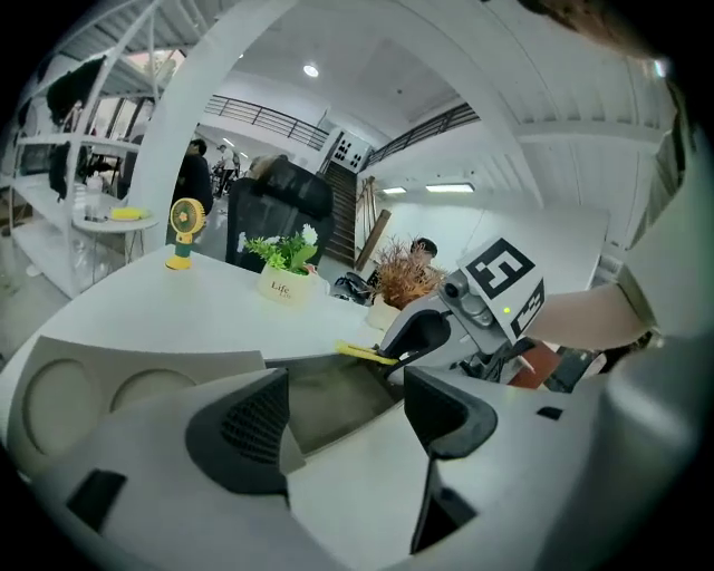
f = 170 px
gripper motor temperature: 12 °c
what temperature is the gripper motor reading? the gripper motor is reading 12 °c.
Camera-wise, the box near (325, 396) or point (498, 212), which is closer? The box near (325, 396).
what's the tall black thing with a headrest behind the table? it's an office chair.
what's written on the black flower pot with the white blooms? the pot is actually cream-coloured, and it says "life".
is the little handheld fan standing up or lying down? it's standing upright on the table.
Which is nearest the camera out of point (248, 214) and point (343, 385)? Point (343, 385).
